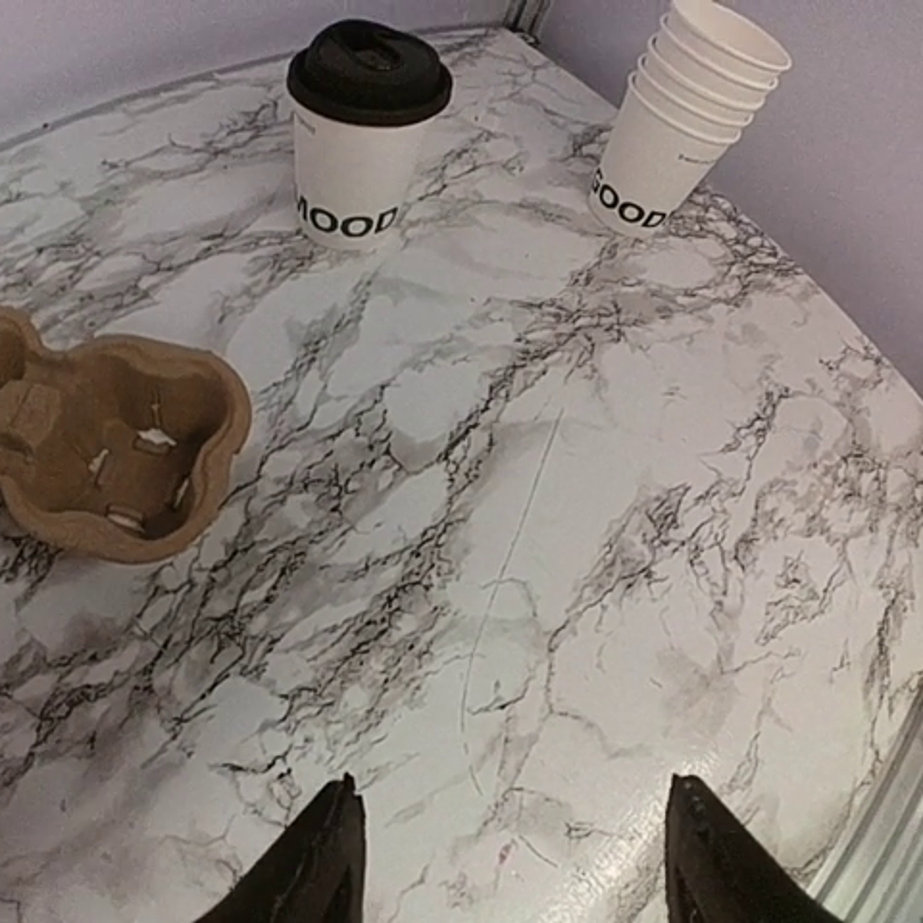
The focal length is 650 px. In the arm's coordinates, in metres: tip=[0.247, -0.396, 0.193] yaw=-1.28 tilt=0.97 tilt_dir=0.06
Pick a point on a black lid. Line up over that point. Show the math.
Black lid: pixel (366, 72)
Going straight down, the gripper lands at: (377, 804)
Offset right in the picture ~ -0.056 m
Offset up in the picture ~ 0.316 m
Picture right, in the arm's axes = (cos(yaw), sin(yaw)) = (cos(-1.28), sin(-1.28)) = (0.287, -0.958)
Picture up, in the arm's axes = (-sin(yaw), cos(yaw)) = (0.958, 0.287)
Move = offset right * picture right + offset up * picture up = -0.056 * (0.287, -0.958) + 0.316 * (0.958, 0.287) = (0.287, 0.144) m
Goal = tip + move = (0.247, -0.396) + (0.287, 0.144) = (0.534, -0.252) m
Length of the move = sqrt(0.287**2 + 0.144**2) = 0.321 m
Lined up to begin with (within 0.02 m)? 0.321 >= 0.02, so no
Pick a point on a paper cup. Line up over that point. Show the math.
Paper cup: pixel (656, 158)
Going straight down, the gripper lands at: (377, 804)
Offset right in the picture ~ 0.140 m
Offset up in the picture ~ 0.383 m
Picture right, in the arm's axes = (cos(yaw), sin(yaw)) = (cos(-1.28), sin(-1.28)) = (0.287, -0.958)
Picture up, in the arm's axes = (-sin(yaw), cos(yaw)) = (0.958, 0.287)
Move = offset right * picture right + offset up * picture up = 0.140 * (0.287, -0.958) + 0.383 * (0.958, 0.287) = (0.407, -0.024) m
Goal = tip + move = (0.247, -0.396) + (0.407, -0.024) = (0.654, -0.420) m
Length of the move = sqrt(0.407**2 + (-0.024)**2) = 0.408 m
Lined up to begin with (within 0.02 m)? 0.408 >= 0.02, so no
